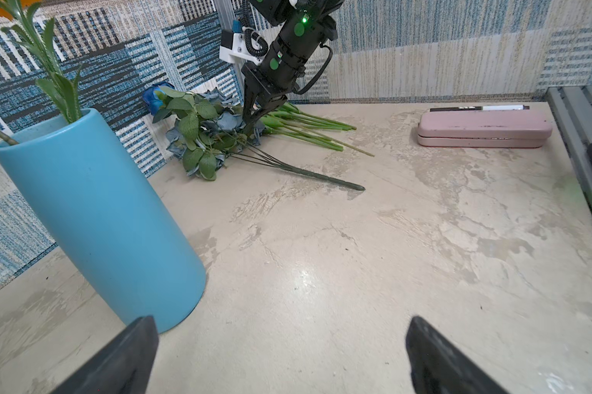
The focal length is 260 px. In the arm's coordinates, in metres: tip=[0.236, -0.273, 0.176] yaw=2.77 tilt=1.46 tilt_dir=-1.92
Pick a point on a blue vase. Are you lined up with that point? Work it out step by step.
Blue vase: at (78, 179)
Where the gripper would land, going straight down: below the picture
Offset right in the picture ≈ -0.148 m
Offset up in the picture ≈ 0.118 m
Picture right, in the arm's axes = (cos(yaw), sin(yaw)) = (cos(2.77), sin(2.77)) = (-0.932, 0.363)
Picture up, in the arm's axes = (-sin(yaw), cos(yaw)) = (-0.363, -0.932)
Move = offset right × picture right + offset up × picture up = -0.148 × (-0.932, 0.363) + 0.118 × (-0.363, -0.932) = (0.095, -0.164) m
New position = tip + move = (0.236, -0.273) + (0.095, -0.164) = (0.331, -0.437) m
Length of the move = √(0.095² + (-0.164)²) = 0.190 m
Lined up (within 0.02 m)? 0.190 ≥ 0.02, so no
